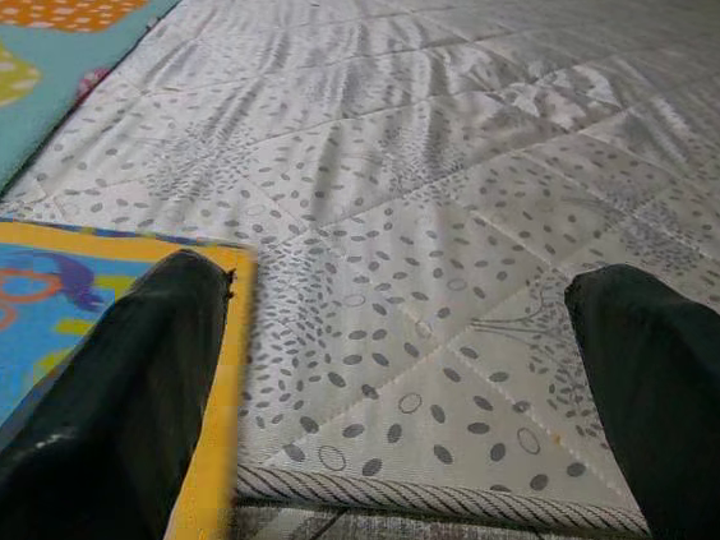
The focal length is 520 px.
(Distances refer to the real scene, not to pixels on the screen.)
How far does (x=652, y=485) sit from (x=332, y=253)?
0.696ft

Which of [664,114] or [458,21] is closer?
[664,114]

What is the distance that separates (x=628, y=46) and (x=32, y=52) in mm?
699

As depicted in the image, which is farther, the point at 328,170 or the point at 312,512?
the point at 328,170

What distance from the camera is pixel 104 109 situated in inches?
13.91

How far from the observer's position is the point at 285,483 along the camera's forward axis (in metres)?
0.182

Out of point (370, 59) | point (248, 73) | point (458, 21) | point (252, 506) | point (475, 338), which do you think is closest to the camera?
point (252, 506)

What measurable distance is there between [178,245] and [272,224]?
5.2cm

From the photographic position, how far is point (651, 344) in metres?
0.074

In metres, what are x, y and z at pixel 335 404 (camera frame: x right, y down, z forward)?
(-0.010, 0.053, 0.209)

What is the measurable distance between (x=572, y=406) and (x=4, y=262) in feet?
0.824

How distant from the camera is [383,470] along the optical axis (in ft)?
0.627

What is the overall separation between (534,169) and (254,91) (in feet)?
0.730

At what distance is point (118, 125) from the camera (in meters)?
0.339

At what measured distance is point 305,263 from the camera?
0.268 metres

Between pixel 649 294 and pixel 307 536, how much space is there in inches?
5.68

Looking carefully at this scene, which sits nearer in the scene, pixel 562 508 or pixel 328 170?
pixel 562 508

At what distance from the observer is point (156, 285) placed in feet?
0.259

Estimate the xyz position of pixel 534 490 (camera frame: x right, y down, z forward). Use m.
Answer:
(0.064, 0.081, 0.195)

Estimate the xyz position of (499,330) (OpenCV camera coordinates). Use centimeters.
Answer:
(6.7, 2.9, 25.3)

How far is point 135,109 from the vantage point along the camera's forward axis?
36.0 cm

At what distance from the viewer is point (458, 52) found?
0.555 m

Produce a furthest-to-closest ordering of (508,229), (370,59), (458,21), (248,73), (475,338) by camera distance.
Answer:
(458,21) > (370,59) > (248,73) > (508,229) > (475,338)
